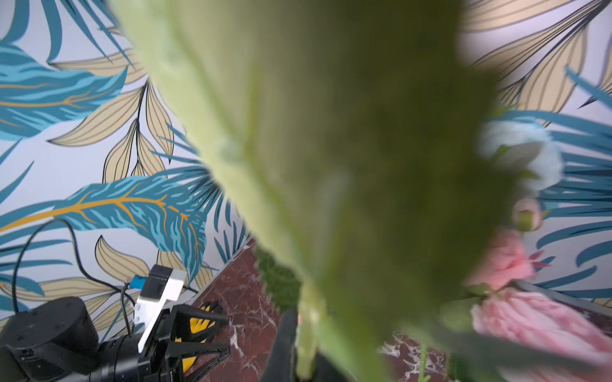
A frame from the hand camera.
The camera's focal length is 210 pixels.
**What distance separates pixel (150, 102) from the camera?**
616 mm

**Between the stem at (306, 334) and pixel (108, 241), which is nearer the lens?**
the stem at (306, 334)

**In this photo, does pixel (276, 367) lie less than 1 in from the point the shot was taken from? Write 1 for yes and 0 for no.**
0

